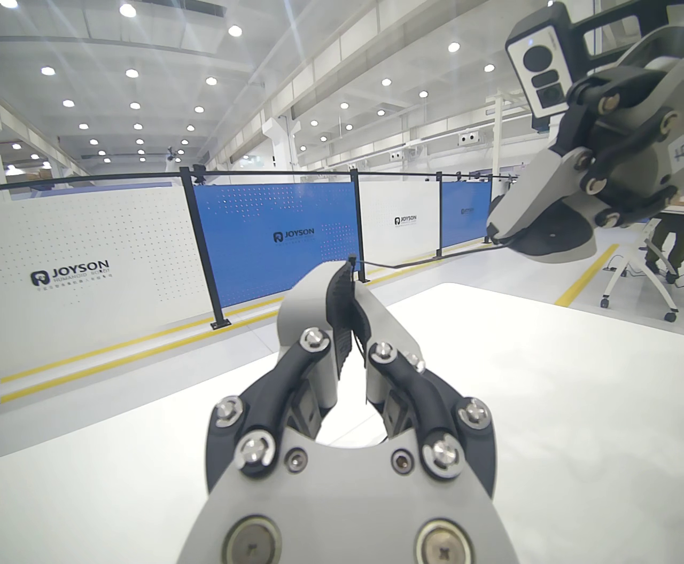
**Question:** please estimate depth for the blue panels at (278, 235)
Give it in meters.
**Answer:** 2.17

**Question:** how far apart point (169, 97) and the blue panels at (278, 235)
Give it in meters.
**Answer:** 4.78

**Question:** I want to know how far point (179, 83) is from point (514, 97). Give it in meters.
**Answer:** 5.89

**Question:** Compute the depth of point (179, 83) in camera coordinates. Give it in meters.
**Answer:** 4.26

